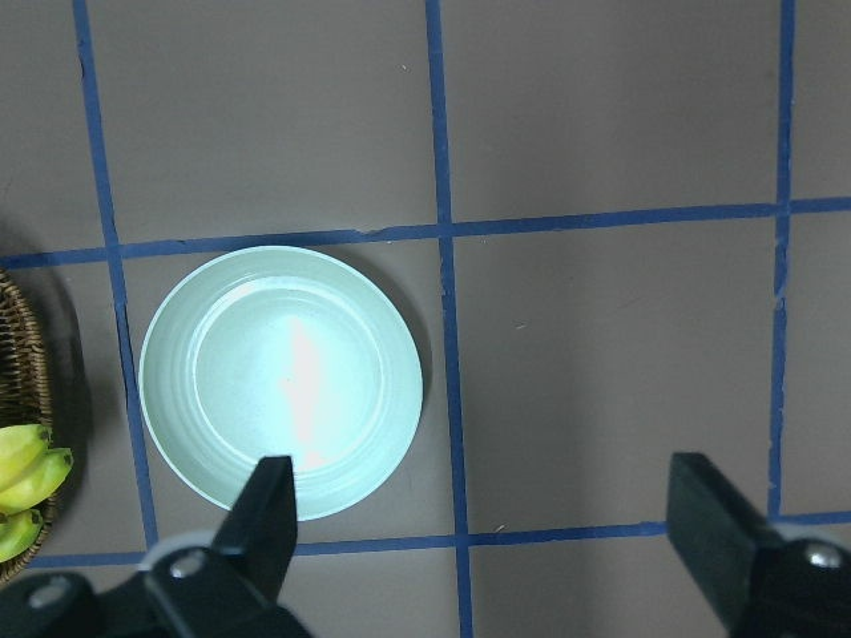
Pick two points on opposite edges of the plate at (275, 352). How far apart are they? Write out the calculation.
Actual span ≈ 19.8 cm
Edges: (141, 360), (420, 401)
Apparent span = √((420 − 141)² + (401 − 360)²) = 282 px
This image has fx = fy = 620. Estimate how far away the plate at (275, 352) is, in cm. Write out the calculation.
Distance = focal length × actual span ÷ apparent span = 620 × 19.8 ÷ 282 = 43.5 cm
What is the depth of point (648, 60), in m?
0.425
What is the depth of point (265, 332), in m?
0.449
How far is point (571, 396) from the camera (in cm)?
46.2
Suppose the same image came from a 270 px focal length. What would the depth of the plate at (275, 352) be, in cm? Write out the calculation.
Distance = focal length × actual span ÷ apparent span = 270 × 19.8 ÷ 282 = 19.0 cm
